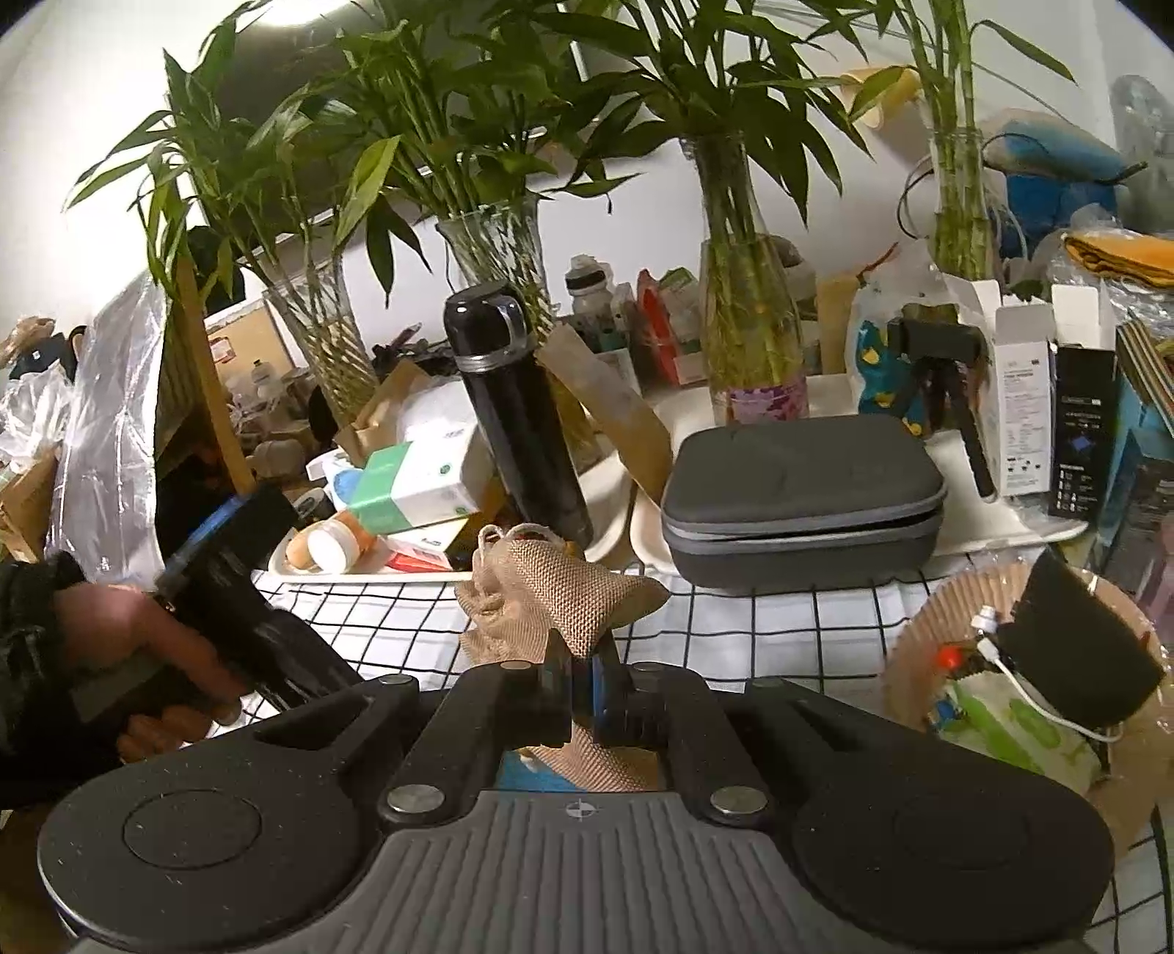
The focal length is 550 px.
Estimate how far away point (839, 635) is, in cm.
34.3
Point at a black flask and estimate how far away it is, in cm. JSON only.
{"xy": [491, 339], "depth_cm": 36.8}
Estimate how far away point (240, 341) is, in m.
1.232
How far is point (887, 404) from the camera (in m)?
0.466
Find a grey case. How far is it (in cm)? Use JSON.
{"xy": [813, 501], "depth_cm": 34.2}
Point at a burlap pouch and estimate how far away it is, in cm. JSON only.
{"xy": [527, 588], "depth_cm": 14.6}
